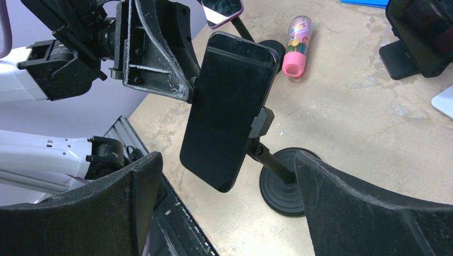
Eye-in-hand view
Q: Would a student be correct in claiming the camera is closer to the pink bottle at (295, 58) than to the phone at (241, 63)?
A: no
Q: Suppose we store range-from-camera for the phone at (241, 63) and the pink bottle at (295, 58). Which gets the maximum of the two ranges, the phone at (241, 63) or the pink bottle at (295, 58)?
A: the pink bottle
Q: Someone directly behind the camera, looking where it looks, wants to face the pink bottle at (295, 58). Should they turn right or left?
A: right
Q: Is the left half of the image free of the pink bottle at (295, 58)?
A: yes
